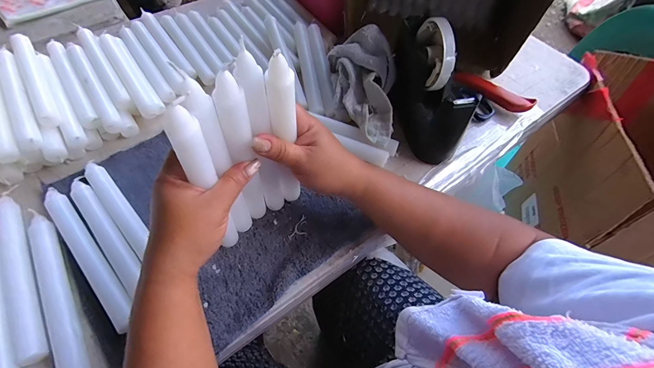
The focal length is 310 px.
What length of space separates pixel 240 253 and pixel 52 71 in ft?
1.28

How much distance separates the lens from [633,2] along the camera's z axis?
1.60 meters

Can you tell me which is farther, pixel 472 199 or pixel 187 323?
pixel 472 199

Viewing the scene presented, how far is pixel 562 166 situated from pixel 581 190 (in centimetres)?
8.8

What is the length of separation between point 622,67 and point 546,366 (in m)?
0.71

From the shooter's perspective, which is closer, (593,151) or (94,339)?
(94,339)

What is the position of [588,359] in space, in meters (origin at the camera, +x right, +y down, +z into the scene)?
(0.131, 0.088, 0.156)

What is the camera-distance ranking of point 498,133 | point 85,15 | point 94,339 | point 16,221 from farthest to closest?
point 85,15, point 498,133, point 16,221, point 94,339

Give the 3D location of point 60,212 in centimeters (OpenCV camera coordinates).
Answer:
(-30.0, 3.2, 34.9)

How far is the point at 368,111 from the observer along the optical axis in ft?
1.38

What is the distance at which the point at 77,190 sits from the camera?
365 millimetres

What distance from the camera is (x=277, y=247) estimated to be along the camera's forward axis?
350 millimetres

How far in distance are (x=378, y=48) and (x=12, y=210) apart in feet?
1.61

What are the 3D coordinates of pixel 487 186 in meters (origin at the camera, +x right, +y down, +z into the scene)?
(0.249, 0.004, 0.481)

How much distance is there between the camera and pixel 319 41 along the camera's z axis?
515mm

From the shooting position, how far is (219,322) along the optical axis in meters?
0.31

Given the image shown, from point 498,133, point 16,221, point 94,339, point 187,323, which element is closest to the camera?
point 187,323

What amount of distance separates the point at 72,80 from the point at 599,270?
632 mm

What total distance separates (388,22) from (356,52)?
23.6 centimetres

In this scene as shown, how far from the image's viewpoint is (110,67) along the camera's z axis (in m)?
0.46

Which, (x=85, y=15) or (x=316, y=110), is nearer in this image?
(x=316, y=110)

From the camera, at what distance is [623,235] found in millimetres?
422

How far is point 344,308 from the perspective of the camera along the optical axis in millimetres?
492
